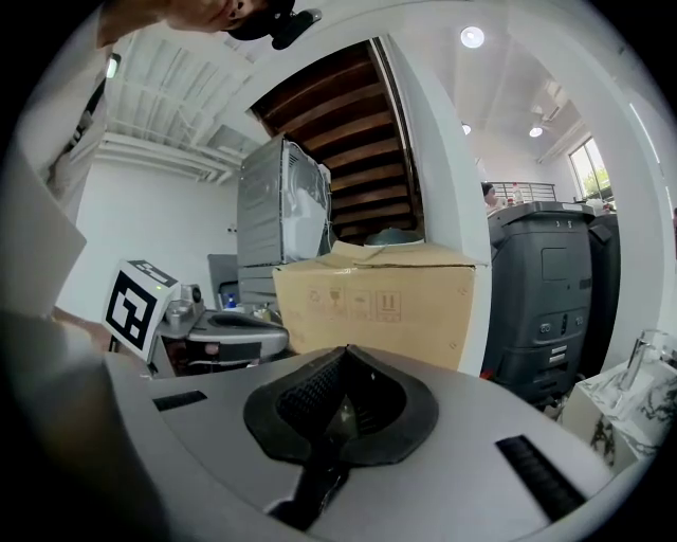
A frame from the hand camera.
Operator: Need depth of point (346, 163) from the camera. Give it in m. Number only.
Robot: 1.549
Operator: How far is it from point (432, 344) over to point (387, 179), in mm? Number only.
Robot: 1850
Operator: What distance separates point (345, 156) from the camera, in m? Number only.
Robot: 1.533
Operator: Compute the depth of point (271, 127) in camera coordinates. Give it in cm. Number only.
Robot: 129.5
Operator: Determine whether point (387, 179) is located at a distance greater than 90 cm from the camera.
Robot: yes
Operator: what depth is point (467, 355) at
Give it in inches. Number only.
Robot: 16.0
